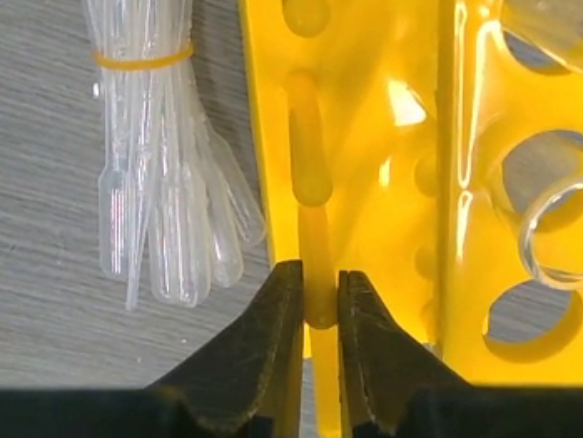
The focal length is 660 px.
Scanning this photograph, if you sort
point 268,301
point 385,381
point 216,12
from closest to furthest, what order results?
point 385,381 → point 268,301 → point 216,12

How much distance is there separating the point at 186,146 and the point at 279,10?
0.064 meters

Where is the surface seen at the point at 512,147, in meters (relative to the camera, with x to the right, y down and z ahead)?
(0.049, -0.016, 0.141)

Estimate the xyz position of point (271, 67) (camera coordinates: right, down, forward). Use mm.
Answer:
(-4, -35, 150)

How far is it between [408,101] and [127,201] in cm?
10.1

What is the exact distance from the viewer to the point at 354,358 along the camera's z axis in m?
0.093

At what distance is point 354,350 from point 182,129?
0.116 m

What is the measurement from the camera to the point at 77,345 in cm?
24.1

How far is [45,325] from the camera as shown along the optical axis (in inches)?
9.30

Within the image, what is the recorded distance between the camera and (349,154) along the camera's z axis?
0.151 metres

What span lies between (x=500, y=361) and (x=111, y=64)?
0.435 ft

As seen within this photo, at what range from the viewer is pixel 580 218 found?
5.88 inches

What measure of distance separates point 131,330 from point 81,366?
0.025m

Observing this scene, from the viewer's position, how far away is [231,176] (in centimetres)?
20.9

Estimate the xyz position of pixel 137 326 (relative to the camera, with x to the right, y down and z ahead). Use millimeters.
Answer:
(-55, 39, 239)

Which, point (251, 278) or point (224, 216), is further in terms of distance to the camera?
point (251, 278)

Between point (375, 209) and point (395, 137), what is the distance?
1.8 centimetres

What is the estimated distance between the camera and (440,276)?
0.154 m

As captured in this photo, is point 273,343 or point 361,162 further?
point 361,162

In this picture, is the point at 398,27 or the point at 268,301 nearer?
the point at 268,301

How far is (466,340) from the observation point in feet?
0.529

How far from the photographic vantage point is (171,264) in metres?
0.216

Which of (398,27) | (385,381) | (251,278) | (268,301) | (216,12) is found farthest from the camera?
(251,278)
